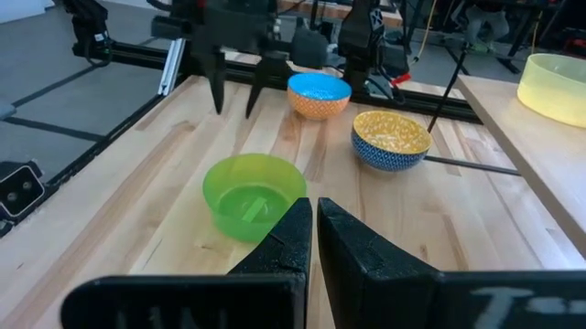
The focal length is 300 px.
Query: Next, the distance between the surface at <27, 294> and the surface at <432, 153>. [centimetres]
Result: ~55.8 centimetres
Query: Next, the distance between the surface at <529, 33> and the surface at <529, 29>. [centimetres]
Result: ~4.3 centimetres
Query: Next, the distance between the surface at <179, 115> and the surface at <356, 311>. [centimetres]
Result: ~51.4 centimetres
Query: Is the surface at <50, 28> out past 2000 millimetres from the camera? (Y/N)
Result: Y
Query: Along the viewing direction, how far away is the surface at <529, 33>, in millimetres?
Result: ~3661 millimetres
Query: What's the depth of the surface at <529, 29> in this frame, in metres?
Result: ~3.644 metres
